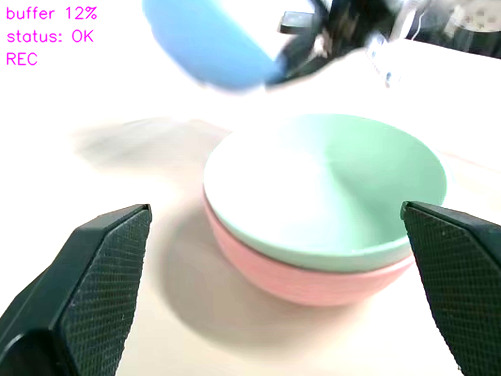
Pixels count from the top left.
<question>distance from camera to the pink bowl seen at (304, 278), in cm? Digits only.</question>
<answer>17.1</answer>
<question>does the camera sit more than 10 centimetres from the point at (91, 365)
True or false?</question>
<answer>false</answer>
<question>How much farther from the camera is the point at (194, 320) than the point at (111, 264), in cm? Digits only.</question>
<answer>12.8</answer>
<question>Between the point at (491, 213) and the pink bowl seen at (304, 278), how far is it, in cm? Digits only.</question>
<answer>21.3</answer>
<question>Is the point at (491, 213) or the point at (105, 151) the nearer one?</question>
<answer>point at (491, 213)</answer>
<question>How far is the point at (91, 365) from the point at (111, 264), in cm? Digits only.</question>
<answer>1.8</answer>
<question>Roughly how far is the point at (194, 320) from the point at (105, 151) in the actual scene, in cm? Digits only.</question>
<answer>20.8</answer>
